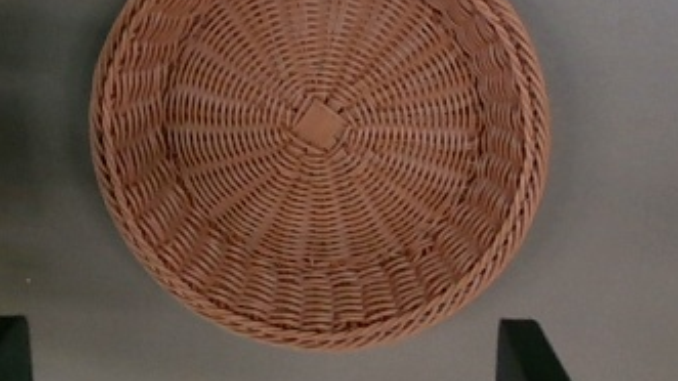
The camera depth at the basket located at (318, 123) is 21.5 in.
The lateral offset of the basket located at (318, 123) from the gripper fingertips is 0.3 in to the right.
